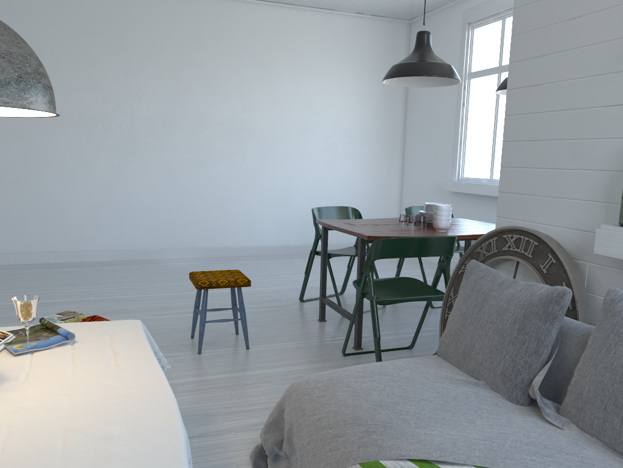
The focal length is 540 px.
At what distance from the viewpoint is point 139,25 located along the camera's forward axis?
718cm

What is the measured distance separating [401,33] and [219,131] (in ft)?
10.8

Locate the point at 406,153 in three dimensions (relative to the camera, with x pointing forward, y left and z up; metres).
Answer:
(8.75, -1.54, 1.47)

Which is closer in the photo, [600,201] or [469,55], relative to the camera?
[600,201]

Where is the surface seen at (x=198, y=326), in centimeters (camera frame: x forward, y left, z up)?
(472, 99, -72)

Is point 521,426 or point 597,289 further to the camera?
point 597,289

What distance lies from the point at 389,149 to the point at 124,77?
4133 mm

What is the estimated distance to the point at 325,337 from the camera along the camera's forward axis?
4.53 metres

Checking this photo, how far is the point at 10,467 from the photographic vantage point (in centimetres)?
131

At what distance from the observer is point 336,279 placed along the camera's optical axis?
22.1ft

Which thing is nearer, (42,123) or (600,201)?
(600,201)

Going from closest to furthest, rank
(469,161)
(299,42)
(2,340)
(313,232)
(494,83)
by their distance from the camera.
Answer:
(2,340), (494,83), (469,161), (299,42), (313,232)

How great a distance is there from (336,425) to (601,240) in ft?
4.62

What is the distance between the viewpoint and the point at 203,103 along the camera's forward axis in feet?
25.0

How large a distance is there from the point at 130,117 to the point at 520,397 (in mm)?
6552

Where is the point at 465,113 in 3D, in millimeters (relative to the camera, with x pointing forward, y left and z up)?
(7347, -2101, 1770)

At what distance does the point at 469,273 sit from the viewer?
8.66 ft

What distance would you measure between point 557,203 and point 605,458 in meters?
1.43

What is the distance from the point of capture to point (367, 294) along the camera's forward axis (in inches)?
146

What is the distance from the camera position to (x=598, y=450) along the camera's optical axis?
1.81 m

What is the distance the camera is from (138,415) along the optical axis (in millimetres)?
1586

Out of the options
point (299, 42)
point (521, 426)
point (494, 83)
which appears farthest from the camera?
point (299, 42)

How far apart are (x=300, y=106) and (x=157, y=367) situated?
21.9 ft
